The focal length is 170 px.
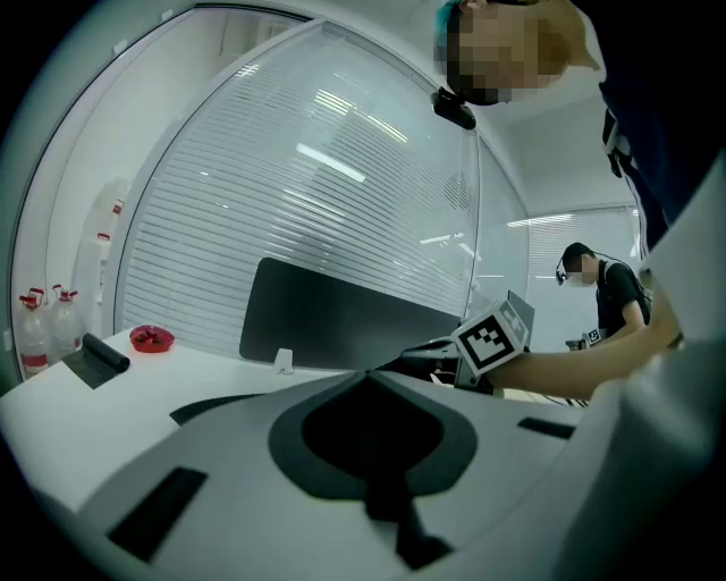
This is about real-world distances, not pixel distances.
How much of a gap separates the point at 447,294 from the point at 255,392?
0.716m

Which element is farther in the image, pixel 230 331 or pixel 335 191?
pixel 335 191

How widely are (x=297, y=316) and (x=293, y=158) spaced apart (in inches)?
16.34

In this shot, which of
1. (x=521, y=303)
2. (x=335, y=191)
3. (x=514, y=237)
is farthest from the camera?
(x=514, y=237)

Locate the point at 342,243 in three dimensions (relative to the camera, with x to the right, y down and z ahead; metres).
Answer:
(-0.061, -0.124, 0.452)

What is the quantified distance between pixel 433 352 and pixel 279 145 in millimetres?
603

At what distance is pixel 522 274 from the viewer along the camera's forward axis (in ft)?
4.276

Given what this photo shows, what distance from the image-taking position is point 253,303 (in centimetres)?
33.2

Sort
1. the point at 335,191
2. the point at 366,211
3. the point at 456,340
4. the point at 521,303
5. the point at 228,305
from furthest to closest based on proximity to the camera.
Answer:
the point at 521,303, the point at 366,211, the point at 335,191, the point at 228,305, the point at 456,340

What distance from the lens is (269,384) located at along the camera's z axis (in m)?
0.297

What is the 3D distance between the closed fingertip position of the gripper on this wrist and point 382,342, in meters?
0.405

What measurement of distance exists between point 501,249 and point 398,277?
3.239 feet

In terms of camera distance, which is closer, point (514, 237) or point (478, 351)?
point (478, 351)

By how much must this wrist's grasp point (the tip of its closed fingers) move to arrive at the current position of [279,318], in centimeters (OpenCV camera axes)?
(-19.9, 1.2, 25.0)

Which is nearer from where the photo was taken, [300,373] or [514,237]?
[300,373]

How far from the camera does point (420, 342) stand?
576mm

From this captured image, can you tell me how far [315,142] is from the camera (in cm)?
39.5

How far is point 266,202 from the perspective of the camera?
354 mm

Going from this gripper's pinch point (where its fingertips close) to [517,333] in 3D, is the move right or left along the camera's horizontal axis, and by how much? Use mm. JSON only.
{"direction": "right", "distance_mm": 177}

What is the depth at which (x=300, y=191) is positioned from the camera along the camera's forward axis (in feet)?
1.281

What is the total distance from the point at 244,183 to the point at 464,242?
0.872m

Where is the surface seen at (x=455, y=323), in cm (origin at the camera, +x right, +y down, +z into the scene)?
(39.0, 14.9, 67.5)

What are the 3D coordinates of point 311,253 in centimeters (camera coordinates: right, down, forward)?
(-13.3, -9.0, 41.5)

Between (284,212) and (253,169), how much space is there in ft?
0.469

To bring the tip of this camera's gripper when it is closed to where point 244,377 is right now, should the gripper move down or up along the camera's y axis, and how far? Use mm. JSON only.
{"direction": "down", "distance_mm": 126}

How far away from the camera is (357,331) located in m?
0.455

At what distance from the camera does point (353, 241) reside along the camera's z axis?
1.534 ft
